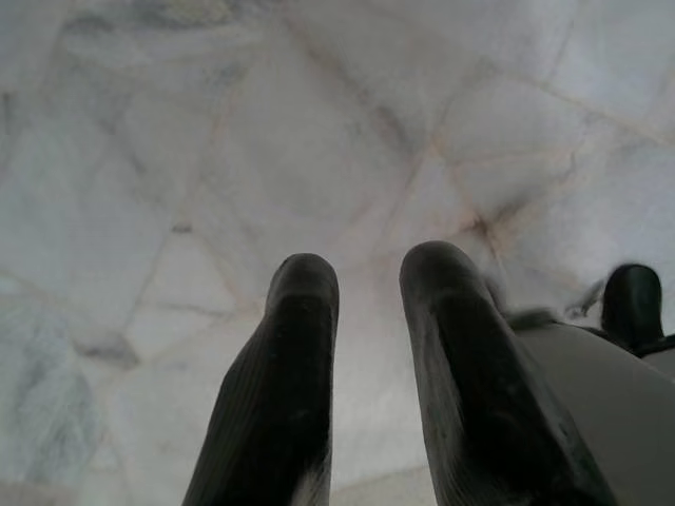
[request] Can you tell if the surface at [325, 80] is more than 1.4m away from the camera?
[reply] No
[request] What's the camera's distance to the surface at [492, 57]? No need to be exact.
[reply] 0.62m.
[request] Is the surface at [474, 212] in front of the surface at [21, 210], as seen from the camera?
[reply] Yes
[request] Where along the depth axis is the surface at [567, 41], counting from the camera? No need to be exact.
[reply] The camera is 0.60m from the surface at [567, 41].
